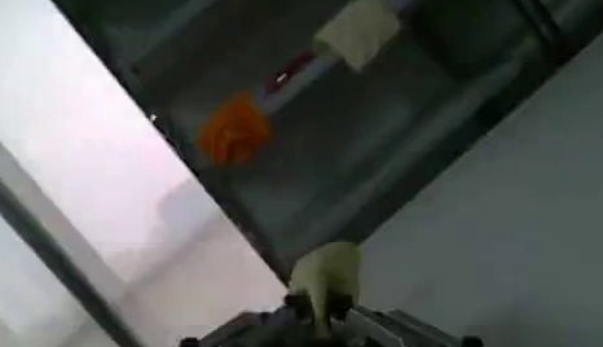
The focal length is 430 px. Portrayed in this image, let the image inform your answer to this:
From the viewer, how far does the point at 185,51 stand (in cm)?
139.6

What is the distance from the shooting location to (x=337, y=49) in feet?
3.912

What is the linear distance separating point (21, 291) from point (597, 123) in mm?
1931

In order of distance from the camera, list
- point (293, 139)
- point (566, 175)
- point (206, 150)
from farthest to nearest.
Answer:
point (293, 139)
point (206, 150)
point (566, 175)

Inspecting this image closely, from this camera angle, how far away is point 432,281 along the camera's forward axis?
1.358ft

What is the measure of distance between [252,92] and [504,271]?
51.52 inches

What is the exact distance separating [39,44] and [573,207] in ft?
5.991

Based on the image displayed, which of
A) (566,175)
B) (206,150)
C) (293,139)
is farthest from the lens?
(293,139)

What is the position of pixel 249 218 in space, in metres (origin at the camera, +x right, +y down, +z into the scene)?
(-0.186, 0.159, 1.505)

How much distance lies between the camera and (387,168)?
4.024 ft

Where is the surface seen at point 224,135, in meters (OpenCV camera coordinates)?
(-0.204, -0.100, 1.130)

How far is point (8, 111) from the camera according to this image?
5.291 ft

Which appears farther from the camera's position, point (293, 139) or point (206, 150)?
point (293, 139)

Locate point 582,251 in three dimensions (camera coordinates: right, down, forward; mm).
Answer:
(203, 57, 308)

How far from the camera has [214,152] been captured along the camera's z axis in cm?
113.6

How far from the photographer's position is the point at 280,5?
1.567 metres

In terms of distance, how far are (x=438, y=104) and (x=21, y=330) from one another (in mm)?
1820

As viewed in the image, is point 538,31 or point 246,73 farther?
point 246,73

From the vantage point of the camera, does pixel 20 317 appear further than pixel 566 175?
Yes

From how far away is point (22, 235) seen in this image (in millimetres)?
1623

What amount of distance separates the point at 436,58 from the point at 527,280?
4.634 feet

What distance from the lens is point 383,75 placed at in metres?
1.585

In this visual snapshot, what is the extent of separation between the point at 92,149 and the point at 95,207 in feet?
0.752
